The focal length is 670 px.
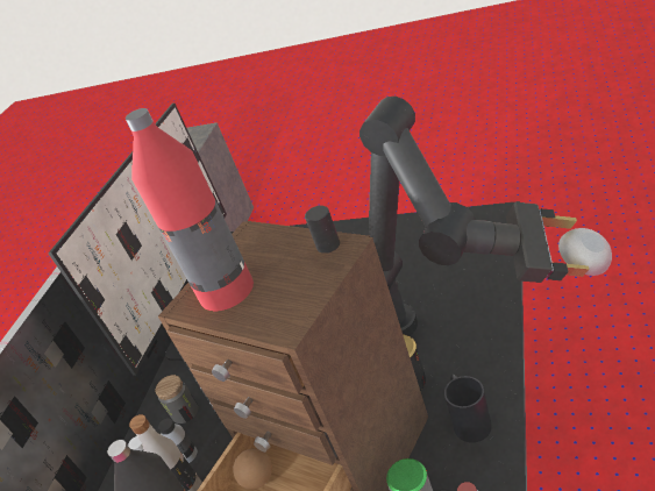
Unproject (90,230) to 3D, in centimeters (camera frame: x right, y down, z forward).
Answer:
(-46.3, -2.8, 130.0)

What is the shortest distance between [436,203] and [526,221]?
0.521ft

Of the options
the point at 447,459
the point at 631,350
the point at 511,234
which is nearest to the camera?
the point at 511,234

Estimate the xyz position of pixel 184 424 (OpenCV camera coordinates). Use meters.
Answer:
(-0.314, 0.392, 1.462)

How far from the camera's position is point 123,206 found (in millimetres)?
1400

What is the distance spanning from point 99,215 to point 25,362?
12.19 inches

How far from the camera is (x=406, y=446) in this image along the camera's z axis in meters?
1.224

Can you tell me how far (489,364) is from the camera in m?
1.351

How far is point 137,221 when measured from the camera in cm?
144.0

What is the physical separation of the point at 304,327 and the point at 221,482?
1.354 feet

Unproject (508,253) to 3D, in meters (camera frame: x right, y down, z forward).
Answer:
(0.298, 0.012, 1.094)

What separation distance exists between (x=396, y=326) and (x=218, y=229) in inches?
14.59

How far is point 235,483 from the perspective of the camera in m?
1.176

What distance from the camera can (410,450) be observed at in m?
1.239

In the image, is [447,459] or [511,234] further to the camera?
[447,459]

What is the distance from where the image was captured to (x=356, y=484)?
1076mm

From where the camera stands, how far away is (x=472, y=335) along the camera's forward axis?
1.423 metres

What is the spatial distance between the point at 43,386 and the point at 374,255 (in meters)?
0.703

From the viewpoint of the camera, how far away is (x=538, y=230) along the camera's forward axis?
3.606 ft

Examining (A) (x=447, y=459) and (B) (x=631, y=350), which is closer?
(A) (x=447, y=459)

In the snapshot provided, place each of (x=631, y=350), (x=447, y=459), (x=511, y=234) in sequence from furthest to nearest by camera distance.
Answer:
1. (x=631, y=350)
2. (x=447, y=459)
3. (x=511, y=234)

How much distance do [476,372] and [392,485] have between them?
1.195 ft
